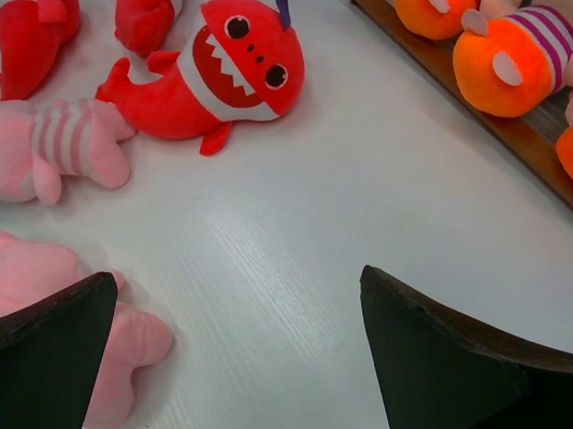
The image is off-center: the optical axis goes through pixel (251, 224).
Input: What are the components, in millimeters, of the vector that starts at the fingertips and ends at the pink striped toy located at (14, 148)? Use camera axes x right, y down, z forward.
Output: [-228, -94, 265]
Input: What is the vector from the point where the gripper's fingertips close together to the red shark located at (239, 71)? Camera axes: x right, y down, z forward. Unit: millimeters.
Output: [-6, -163, 249]
